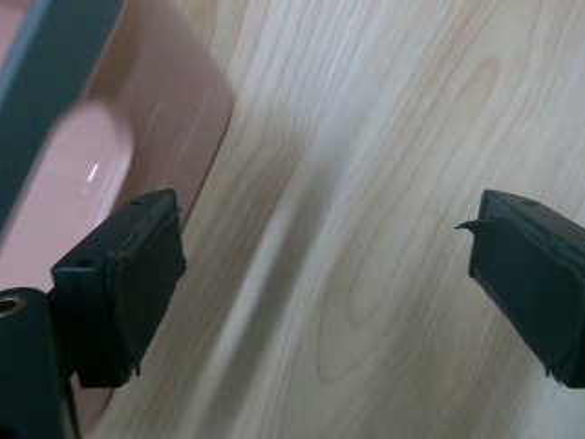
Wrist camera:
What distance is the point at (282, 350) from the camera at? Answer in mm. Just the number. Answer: 144
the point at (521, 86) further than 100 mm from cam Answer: Yes
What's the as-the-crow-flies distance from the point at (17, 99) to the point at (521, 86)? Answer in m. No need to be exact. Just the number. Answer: 0.15
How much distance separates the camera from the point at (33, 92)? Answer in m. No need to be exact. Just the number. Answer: 0.08
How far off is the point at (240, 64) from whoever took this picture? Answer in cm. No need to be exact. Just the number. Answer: 17
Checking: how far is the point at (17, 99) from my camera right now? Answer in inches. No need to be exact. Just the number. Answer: 3
